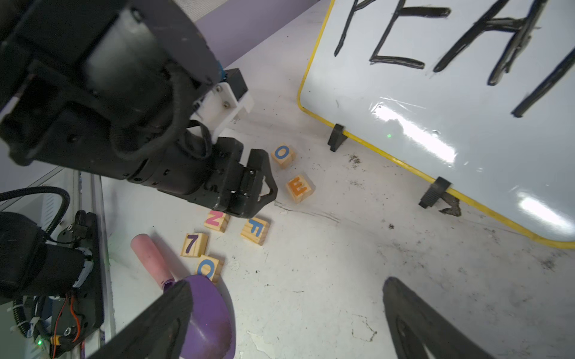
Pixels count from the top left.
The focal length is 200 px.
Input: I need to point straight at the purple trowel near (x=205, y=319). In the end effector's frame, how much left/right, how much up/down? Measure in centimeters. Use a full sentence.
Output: The sideways and vertical offset from the gripper's axis to the purple trowel near (x=205, y=319) is 9.2 cm to the left and 15.5 cm down.
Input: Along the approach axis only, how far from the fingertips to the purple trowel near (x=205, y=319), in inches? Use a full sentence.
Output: The forward offset of the purple trowel near (x=205, y=319) from the gripper's fingertips along the gripper's axis is 3.0 in.
